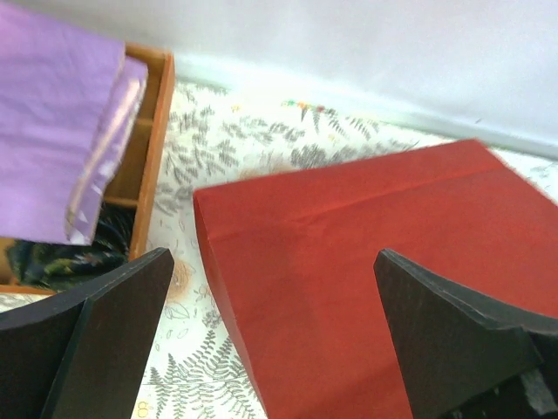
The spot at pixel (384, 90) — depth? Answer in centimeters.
About 44.7 centimeters
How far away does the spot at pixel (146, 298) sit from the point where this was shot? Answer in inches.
About 4.8 inches
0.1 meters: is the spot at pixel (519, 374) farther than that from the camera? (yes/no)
No
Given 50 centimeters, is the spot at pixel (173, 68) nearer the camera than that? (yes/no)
Yes
